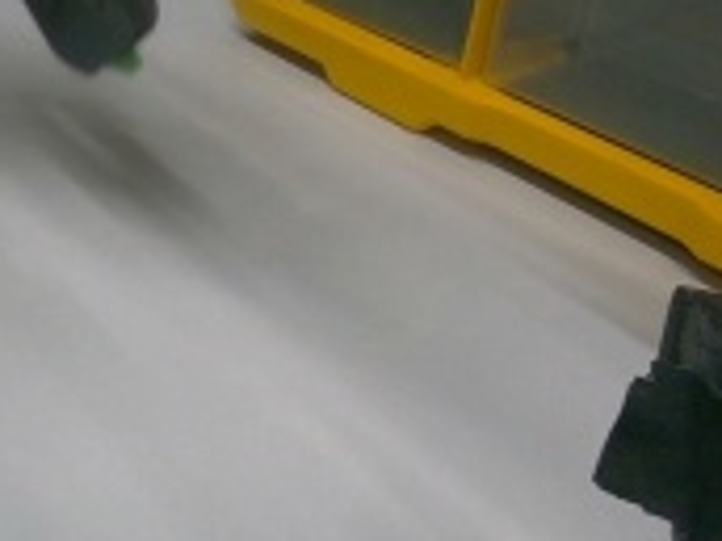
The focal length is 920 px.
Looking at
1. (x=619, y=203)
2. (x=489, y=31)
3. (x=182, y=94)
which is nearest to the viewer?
(x=619, y=203)

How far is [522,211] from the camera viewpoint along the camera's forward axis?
0.33m

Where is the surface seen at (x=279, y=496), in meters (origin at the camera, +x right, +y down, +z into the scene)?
(-0.019, 0.052, 0.209)

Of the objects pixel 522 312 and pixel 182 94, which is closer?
pixel 522 312

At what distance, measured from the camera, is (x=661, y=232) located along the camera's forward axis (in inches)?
13.10

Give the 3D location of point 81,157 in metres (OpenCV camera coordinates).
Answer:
(-0.103, -0.042, 0.325)

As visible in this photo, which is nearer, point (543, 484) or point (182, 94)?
point (543, 484)

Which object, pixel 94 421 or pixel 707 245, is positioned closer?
pixel 94 421

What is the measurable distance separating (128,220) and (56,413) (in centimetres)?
9.2

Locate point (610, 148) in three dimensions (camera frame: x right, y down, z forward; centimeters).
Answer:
(8.1, -4.1, 32.6)

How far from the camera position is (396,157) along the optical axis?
35.5 cm

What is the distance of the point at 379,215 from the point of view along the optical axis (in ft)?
1.04

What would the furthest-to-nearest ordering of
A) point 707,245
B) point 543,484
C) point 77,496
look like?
1. point 707,245
2. point 543,484
3. point 77,496

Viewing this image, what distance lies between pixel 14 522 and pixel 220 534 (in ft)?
0.15

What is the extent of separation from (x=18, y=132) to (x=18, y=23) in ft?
0.38

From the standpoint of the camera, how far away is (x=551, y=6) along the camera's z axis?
1.081ft

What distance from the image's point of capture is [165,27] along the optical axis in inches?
17.29

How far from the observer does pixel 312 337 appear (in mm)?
259

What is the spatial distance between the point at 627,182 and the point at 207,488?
0.596 ft

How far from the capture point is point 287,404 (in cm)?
23.5

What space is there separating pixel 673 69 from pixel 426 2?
0.335 feet

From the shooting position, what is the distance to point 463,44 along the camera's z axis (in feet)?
1.18

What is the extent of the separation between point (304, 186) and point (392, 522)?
150 mm
